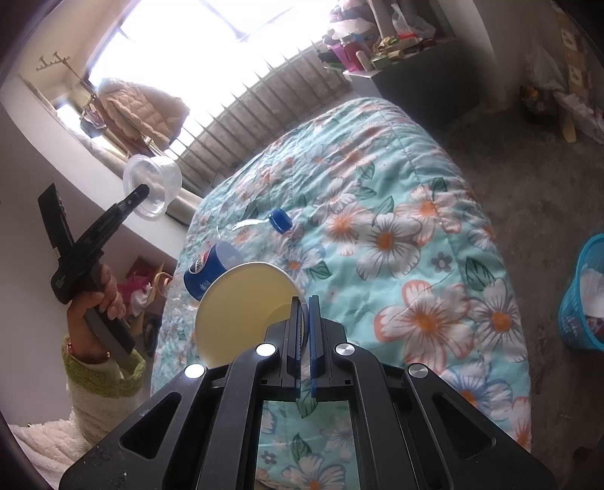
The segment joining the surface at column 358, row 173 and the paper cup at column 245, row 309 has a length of 211 millimetres.
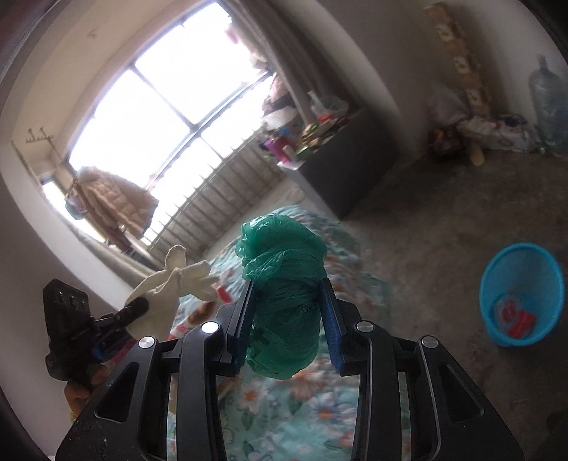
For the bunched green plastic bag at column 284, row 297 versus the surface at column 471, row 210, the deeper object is the surface at column 471, row 210.
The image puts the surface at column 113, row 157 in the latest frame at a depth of 1740 millimetres.
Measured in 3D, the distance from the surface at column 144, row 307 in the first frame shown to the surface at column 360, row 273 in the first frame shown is 1345 millimetres.
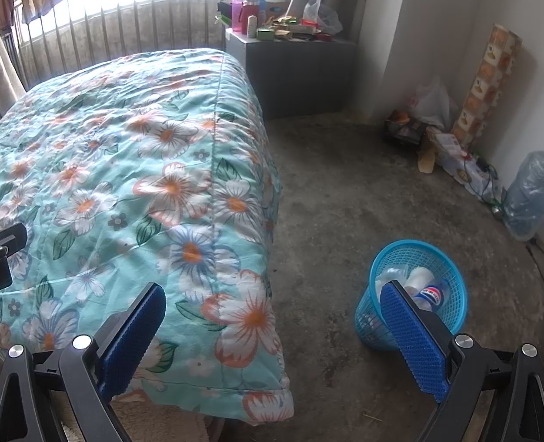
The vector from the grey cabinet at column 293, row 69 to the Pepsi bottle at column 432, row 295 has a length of 1044 millimetres.
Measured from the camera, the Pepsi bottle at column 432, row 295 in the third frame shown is 446 millimetres away.
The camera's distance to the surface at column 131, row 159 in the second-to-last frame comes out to 1886 millimetres.
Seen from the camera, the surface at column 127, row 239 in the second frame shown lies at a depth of 1671 millimetres.
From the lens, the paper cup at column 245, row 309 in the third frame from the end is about 139 millimetres away.
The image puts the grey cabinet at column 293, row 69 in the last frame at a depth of 1051 millimetres.
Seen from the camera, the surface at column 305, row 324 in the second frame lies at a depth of 108 millimetres.
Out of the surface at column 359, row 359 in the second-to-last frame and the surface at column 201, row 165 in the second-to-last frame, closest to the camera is the surface at column 359, row 359 in the second-to-last frame.
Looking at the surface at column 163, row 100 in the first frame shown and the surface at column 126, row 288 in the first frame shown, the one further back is the surface at column 163, row 100 in the first frame shown.
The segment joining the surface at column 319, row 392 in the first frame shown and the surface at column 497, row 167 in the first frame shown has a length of 980 millimetres.
